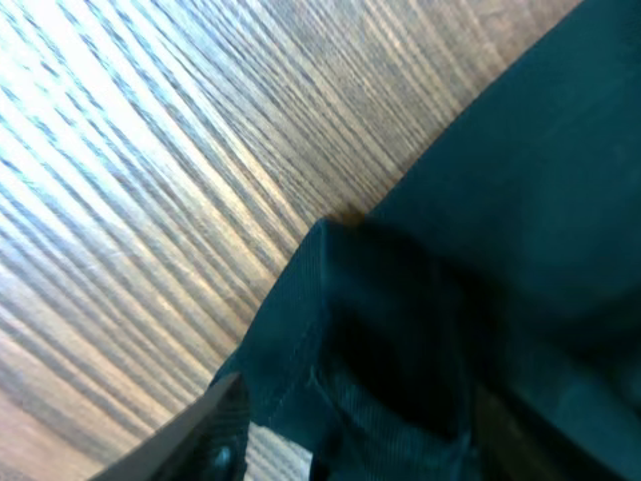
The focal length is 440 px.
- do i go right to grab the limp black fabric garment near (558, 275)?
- Yes
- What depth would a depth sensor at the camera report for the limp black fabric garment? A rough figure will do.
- 13 centimeters
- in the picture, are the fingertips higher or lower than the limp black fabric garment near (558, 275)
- Lower
